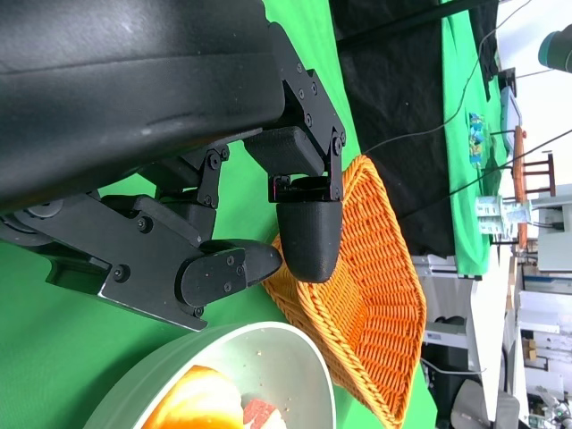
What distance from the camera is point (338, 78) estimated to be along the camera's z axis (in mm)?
511

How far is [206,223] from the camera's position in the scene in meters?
0.119

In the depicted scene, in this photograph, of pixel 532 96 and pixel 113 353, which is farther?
pixel 532 96

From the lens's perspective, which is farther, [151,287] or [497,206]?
[497,206]

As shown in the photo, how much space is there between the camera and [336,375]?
0.404 metres

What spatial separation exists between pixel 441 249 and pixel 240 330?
2.863 ft

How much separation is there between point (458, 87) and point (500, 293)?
0.998 m

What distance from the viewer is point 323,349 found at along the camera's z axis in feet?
1.191

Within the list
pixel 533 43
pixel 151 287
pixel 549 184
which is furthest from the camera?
pixel 533 43

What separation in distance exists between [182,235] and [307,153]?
5.4cm

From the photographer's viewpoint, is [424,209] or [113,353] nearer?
[113,353]

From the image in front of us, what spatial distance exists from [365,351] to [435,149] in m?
0.538

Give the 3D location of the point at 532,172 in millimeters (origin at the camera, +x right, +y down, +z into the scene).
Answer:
(703, -124, 1013)

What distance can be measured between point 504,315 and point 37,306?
5.604 feet

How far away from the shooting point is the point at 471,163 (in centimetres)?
86.4

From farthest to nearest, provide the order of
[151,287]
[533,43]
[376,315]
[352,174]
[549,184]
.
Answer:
[533,43] > [549,184] > [376,315] > [352,174] > [151,287]

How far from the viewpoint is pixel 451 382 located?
1691 millimetres

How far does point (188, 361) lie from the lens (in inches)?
7.13

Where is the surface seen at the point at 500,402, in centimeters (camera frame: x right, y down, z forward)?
(104.5, 93.9, 172.9)

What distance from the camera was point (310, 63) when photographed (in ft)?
1.487

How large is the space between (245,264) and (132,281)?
0.131 ft

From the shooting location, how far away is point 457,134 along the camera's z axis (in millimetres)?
799

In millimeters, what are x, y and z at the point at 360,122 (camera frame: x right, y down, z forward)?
(170, -230, 870)
